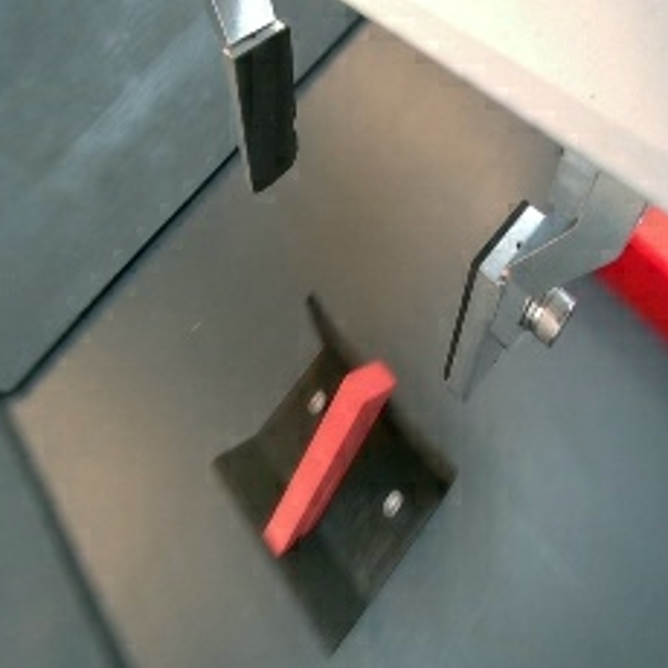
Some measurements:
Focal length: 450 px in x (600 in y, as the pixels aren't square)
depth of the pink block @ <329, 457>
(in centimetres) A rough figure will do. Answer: 25 centimetres
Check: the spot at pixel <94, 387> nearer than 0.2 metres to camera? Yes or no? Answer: no
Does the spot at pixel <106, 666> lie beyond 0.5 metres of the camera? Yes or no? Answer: no
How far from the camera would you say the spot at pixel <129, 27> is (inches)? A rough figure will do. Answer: 15 inches
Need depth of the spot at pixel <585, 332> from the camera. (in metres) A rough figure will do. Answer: 0.33 metres
